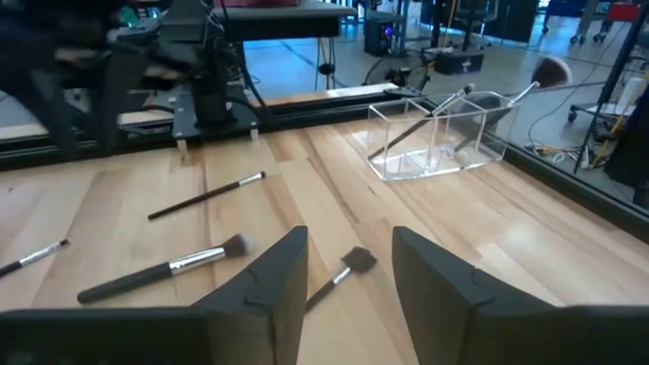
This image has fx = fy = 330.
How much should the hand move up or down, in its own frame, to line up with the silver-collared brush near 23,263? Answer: down by 11.4cm
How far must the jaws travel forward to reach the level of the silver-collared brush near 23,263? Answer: 15.3cm
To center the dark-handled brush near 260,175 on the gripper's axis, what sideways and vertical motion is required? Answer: left by 8.9cm, down by 8.1cm
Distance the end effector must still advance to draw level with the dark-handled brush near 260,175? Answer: 29.8cm
